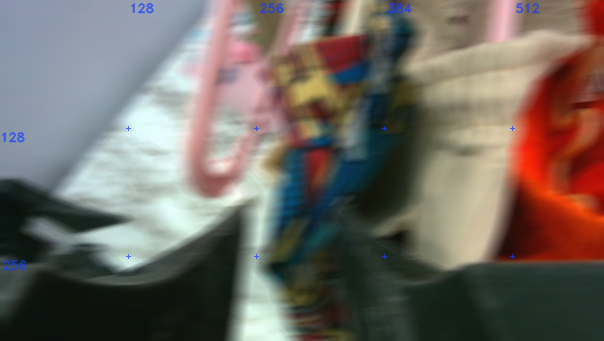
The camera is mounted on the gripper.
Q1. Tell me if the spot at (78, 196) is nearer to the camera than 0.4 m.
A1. No

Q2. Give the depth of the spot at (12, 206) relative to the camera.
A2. 0.323 m

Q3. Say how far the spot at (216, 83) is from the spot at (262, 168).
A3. 0.408 m

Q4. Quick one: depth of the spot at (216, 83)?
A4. 0.163 m

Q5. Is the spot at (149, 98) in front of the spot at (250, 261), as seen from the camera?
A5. No

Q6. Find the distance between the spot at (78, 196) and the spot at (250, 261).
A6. 0.437 m

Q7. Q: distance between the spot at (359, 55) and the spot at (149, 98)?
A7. 0.757 m

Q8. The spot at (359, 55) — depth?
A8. 0.116 m

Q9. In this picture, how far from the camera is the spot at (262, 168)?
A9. 0.569 m

